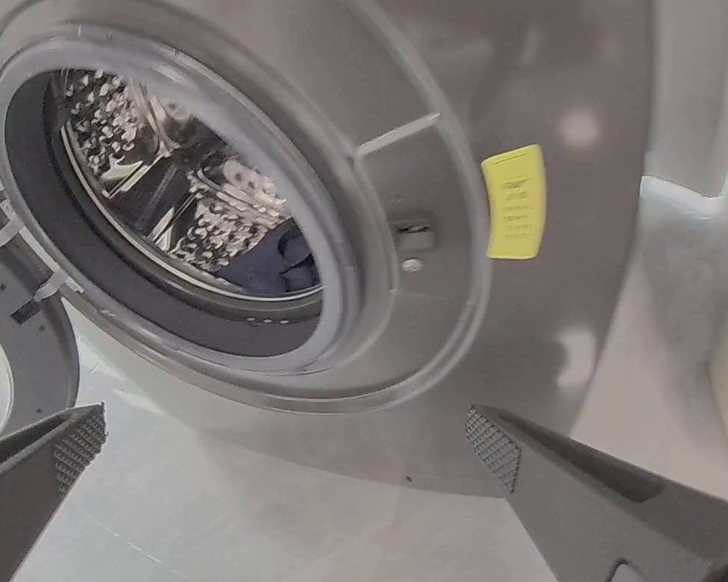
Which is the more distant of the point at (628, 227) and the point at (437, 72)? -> the point at (628, 227)
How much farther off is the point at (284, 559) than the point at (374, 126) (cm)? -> 36.0 cm
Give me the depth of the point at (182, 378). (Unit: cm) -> 46.2 cm
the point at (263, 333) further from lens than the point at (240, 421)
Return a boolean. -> false
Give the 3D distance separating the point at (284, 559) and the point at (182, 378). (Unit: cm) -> 30.4 cm
